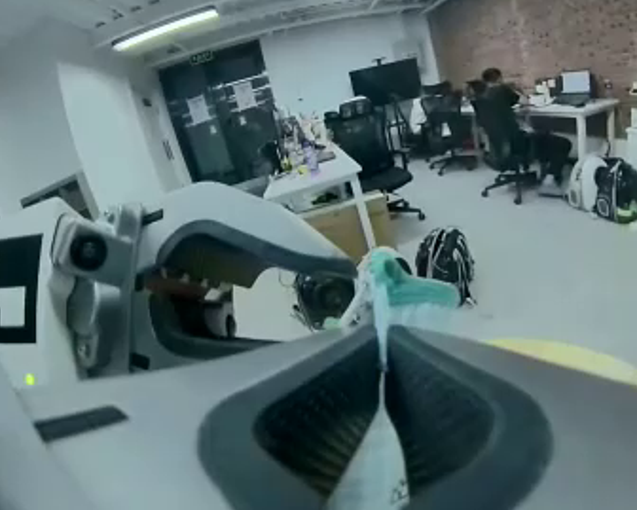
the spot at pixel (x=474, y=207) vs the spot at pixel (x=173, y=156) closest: The spot at pixel (x=474, y=207)
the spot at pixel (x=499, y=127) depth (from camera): 1.91 m
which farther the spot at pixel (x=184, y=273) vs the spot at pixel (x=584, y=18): The spot at pixel (x=584, y=18)
